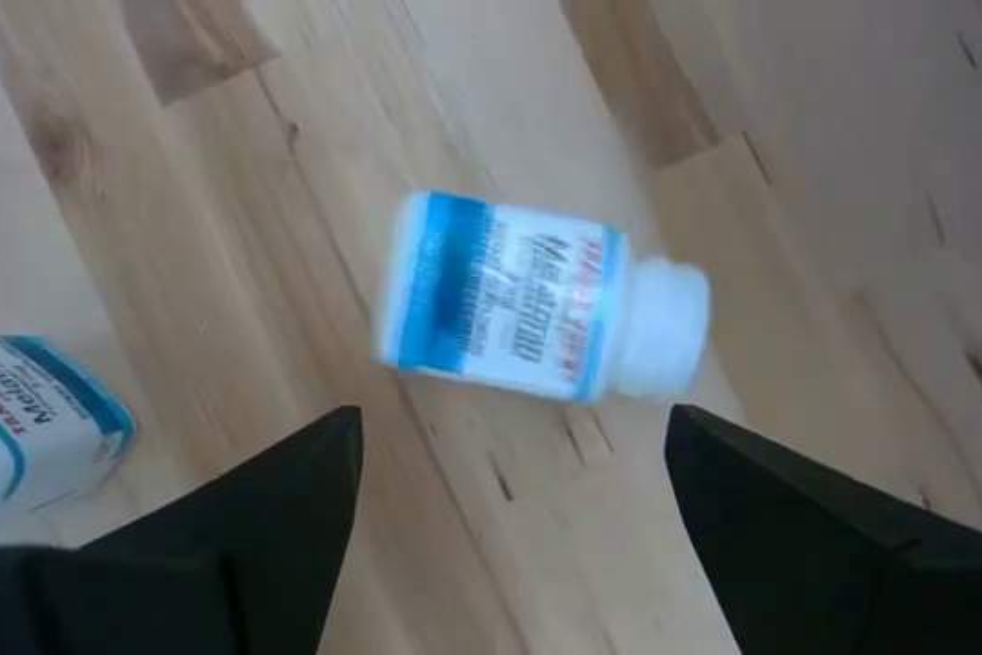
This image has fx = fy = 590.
Align with the white bottle seen at <2, 426>: left or right?
=> left
How far should the end effector advance along its axis to be level with the small bottle seen at <522, 310> (cm)? Number only.
=> 5.0
distance camera the white bottle seen at <2, 426>
Measure in cm. Number only.
=> 13.8
